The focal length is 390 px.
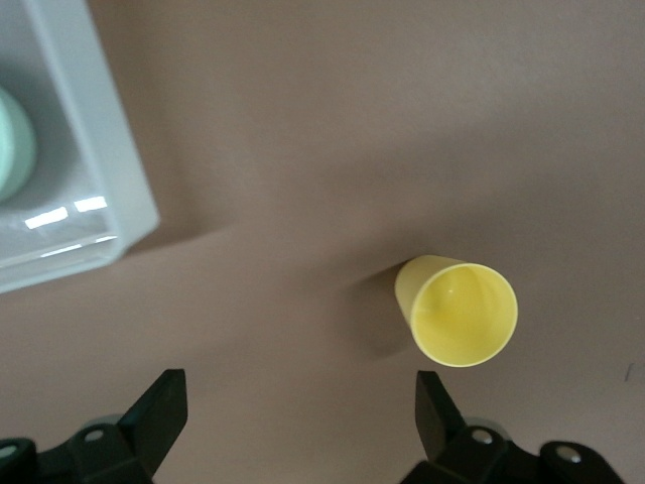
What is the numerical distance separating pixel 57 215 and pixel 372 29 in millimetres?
296

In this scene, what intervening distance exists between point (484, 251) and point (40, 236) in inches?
14.92

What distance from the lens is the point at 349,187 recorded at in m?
0.33

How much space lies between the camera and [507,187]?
1.130ft

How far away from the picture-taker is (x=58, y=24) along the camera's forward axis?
228mm

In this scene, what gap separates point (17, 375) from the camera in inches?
13.17

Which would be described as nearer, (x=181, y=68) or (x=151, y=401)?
(x=151, y=401)

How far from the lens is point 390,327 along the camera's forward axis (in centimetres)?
35.8

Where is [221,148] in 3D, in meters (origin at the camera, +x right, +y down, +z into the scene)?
(-0.085, -0.079, 0.318)

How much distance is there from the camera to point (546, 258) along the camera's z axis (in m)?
0.36

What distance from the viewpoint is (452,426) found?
0.11 m

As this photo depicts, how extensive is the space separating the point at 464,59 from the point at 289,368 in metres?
0.31

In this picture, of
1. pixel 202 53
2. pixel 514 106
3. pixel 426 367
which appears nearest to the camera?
pixel 202 53

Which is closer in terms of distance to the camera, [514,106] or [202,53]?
[202,53]

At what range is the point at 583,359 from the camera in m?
0.38

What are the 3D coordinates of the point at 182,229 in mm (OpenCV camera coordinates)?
(-119, -14, 326)

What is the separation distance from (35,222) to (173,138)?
13.2 cm

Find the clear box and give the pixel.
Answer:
(92,172)
